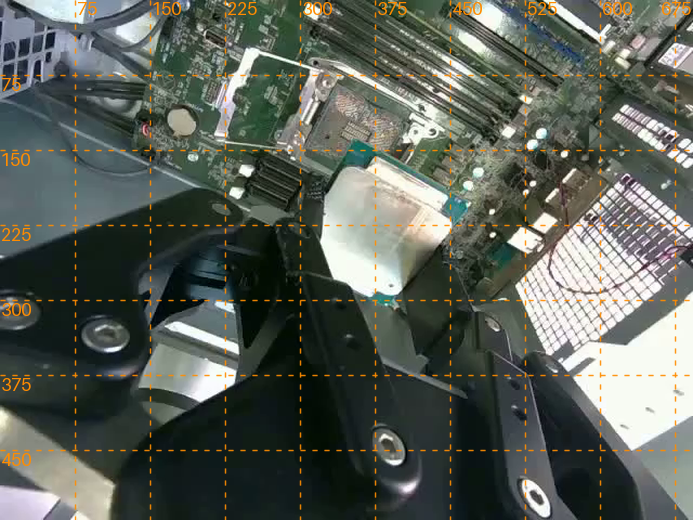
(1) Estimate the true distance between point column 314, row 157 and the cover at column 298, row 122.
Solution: 2.8 centimeters
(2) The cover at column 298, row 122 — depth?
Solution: 30.0 centimeters
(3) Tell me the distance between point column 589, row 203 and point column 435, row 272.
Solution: 21.5 centimeters
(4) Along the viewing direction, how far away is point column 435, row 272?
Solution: 14.4 centimeters
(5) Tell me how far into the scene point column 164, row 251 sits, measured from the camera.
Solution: 8.0 centimeters
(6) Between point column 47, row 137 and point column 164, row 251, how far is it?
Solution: 27.8 centimeters
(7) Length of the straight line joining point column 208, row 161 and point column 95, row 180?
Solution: 7.8 centimeters
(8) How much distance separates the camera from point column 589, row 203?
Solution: 30.0 centimeters
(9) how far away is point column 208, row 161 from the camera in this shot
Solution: 32.5 centimeters
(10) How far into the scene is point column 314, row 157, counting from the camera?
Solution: 31.6 centimeters
